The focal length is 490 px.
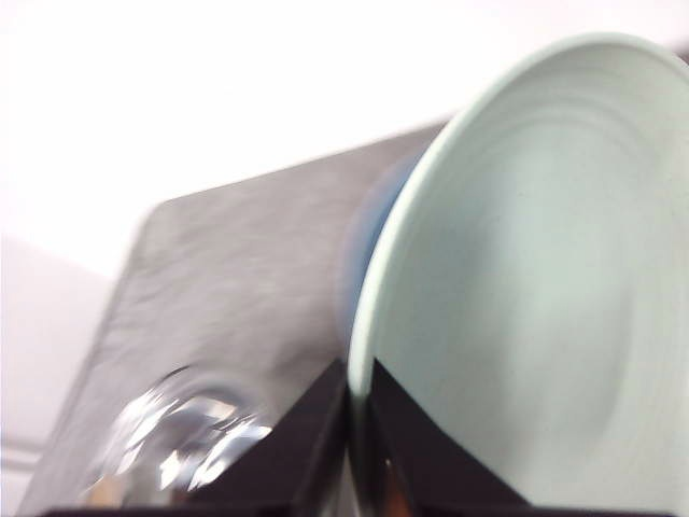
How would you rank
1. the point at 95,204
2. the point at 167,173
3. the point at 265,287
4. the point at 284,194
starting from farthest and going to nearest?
the point at 95,204, the point at 167,173, the point at 284,194, the point at 265,287

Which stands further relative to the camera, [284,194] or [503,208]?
[284,194]

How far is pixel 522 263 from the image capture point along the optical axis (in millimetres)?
167

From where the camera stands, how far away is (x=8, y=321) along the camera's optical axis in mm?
1314

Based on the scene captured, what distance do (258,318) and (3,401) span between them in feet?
3.573

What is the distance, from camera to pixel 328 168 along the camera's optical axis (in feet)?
2.248

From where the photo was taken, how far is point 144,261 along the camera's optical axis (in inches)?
35.31

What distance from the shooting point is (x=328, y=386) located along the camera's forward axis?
0.348 ft

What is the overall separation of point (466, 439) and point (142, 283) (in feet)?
2.676

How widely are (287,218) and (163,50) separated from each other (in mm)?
260

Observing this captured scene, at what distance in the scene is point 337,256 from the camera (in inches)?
23.41

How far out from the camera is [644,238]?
0.192 metres

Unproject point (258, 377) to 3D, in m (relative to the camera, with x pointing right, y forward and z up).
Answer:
(-0.113, 0.581, -0.144)

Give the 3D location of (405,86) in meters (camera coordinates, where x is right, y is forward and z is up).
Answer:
(0.060, 0.567, 0.198)

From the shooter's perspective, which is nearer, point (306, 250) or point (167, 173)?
point (306, 250)

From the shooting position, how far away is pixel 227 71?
0.613 metres

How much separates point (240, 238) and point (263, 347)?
0.207m

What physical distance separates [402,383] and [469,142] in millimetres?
72

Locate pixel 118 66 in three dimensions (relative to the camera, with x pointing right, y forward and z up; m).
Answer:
(-0.312, 0.649, 0.253)

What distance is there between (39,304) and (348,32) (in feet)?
4.219

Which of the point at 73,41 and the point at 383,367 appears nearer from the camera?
the point at 383,367

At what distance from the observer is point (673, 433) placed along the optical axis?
0.656 ft

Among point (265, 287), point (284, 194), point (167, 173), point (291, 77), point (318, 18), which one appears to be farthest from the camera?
point (167, 173)
